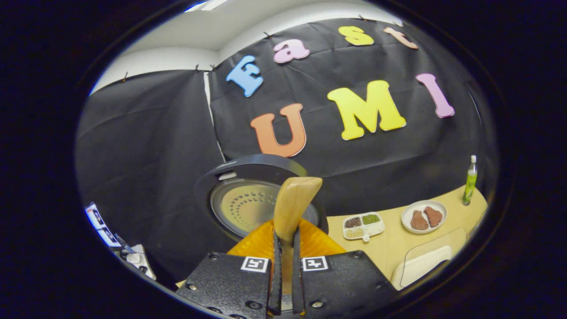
**The surface at (227, 79) is further than the surface at (172, 211) by how much?
[A] 6.6 inches
[B] 12.3 inches
[C] 22.7 inches
[D] 41.9 inches**
A

